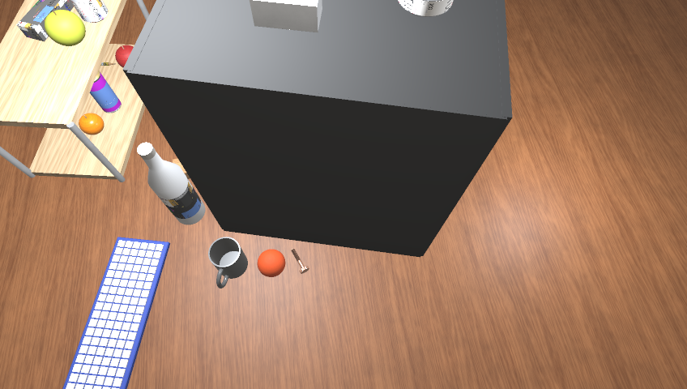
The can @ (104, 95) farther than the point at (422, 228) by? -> About 24.4 cm
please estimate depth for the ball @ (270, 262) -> About 96.3 cm
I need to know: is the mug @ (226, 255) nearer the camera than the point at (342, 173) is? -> No
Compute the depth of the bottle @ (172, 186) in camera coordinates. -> About 90.2 cm
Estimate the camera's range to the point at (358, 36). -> About 59.4 cm
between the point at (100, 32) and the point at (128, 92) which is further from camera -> The point at (128, 92)
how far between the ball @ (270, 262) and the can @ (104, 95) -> About 66.7 cm
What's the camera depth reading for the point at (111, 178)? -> About 111.7 cm
